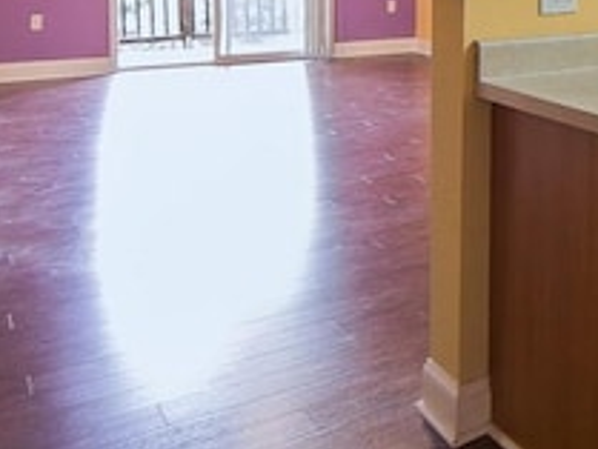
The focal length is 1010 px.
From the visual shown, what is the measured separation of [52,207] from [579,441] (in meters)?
2.97

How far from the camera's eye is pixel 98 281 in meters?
3.58

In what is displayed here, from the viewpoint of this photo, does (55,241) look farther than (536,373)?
Yes

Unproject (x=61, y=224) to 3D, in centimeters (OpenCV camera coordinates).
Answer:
(-95, -1, 427)

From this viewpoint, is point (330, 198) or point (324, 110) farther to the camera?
point (324, 110)

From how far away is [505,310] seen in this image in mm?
2317

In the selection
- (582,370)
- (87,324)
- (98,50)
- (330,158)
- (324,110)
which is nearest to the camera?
(582,370)

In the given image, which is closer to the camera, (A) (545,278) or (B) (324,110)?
(A) (545,278)

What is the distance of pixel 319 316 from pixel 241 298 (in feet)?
1.00

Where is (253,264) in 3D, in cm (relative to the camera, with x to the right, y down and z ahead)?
(-16, 14, 373)

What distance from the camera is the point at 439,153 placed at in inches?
94.0

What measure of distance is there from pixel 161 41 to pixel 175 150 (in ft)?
16.3

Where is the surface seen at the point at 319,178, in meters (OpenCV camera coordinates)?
(0.11, -0.23, 4.93)

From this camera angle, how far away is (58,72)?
832 centimetres

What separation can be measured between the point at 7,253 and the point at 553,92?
2451 mm

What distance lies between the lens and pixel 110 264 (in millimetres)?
3761

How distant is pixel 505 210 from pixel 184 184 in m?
2.85

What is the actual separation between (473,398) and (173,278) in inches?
57.7

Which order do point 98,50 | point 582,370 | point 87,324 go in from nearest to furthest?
point 582,370, point 87,324, point 98,50

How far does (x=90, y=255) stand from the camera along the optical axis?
386 centimetres

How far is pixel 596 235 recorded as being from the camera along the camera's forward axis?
6.41ft

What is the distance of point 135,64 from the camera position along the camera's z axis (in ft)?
29.1

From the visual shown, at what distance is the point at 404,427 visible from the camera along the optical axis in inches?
98.6
